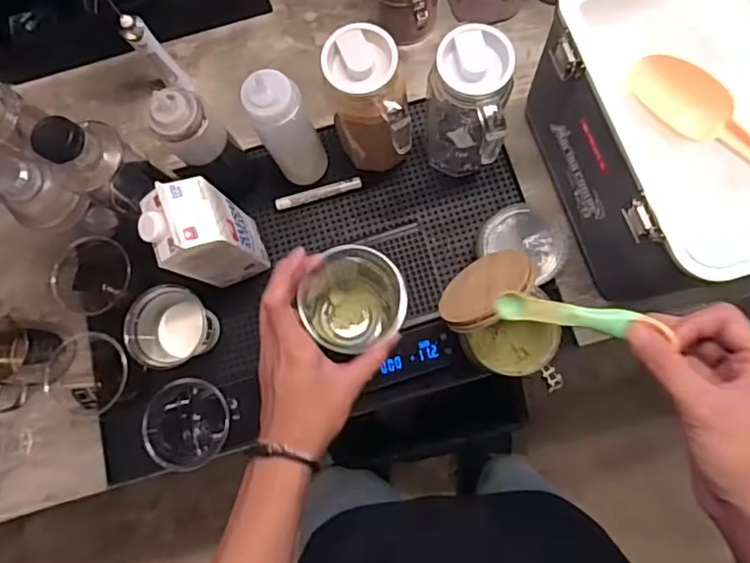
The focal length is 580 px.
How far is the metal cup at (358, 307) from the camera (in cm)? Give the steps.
Edge pixels: (352, 244), (352, 357)
Real size ≈ 10.6 cm
Size in pixels = 357 - 244 = 113 px
Depth = focal length · real size / size in pixels = 580 · 10.6 / 113 = 54.4 cm
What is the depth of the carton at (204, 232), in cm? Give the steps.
Edge pixels: (138, 233), (260, 234)
Real size ≈ 13.6 cm
Size in pixels = √((260 - 138)² + (234 - 233)²) = 122 px
Depth = focal length · real size / size in pixels = 580 · 13.6 / 122 = 64.7 cm
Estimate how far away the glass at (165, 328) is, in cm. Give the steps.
Edge pixels: (123, 328), (220, 328)
Real size ≈ 11.8 cm
Size in pixels = 220 - 123 = 97 px
Depth = focal length · real size / size in pixels = 580 · 11.8 / 97 = 70.6 cm
